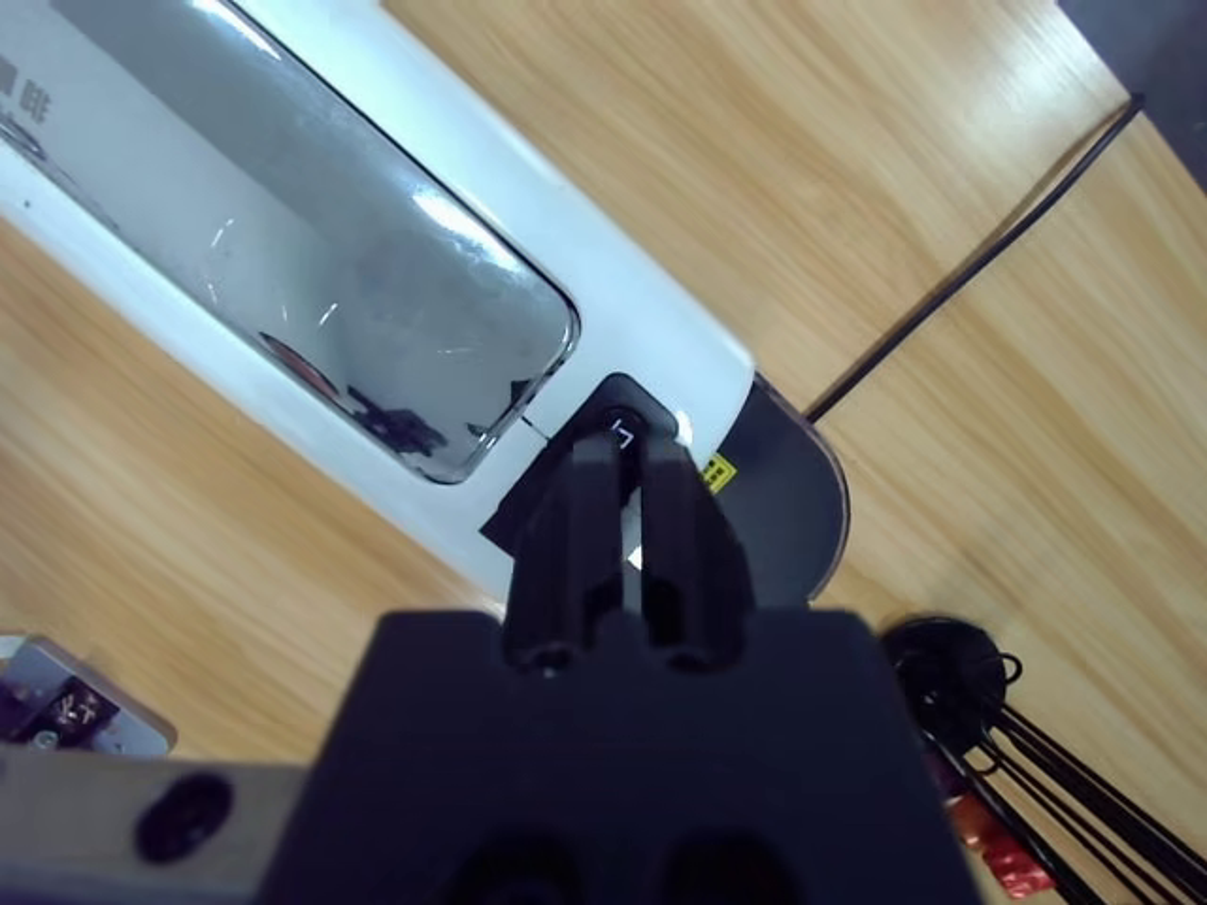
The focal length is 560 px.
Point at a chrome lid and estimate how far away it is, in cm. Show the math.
Location: (361, 313)
Opposite edges: (188, 294), (347, 103)
Span in pixels = √((347 − 188)² + (294 − 103)²) = 249 px
Actual span ≈ 5.1 cm
Distance from the camera = focal length × actual span / span in pixels = 560 × 5.1 / 249 = 11.5 cm
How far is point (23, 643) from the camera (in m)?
0.330
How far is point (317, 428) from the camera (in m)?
0.124
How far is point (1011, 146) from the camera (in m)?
0.327
